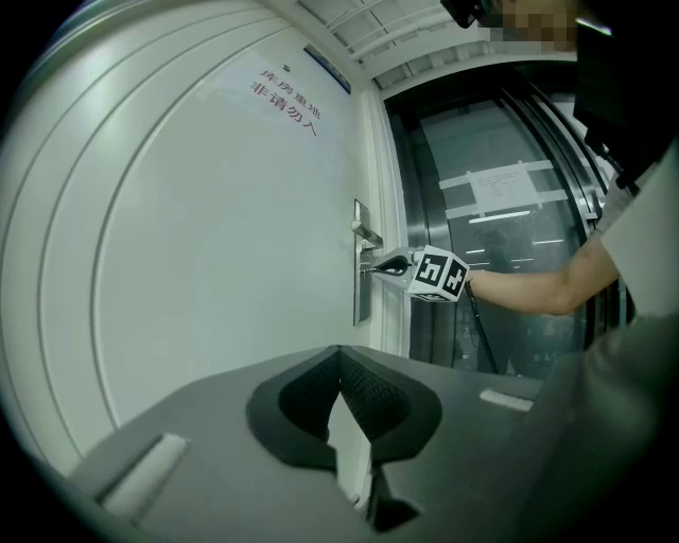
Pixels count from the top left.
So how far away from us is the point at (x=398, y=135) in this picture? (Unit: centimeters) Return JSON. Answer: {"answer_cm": 75.2}
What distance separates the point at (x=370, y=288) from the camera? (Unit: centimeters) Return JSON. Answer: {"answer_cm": 42.1}
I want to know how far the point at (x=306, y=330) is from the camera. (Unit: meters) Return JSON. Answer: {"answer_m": 0.263}
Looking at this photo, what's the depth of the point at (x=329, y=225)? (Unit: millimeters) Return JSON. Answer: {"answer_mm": 326}
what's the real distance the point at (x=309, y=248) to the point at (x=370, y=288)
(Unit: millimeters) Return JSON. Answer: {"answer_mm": 217}
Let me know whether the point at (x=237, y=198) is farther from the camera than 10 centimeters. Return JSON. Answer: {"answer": true}
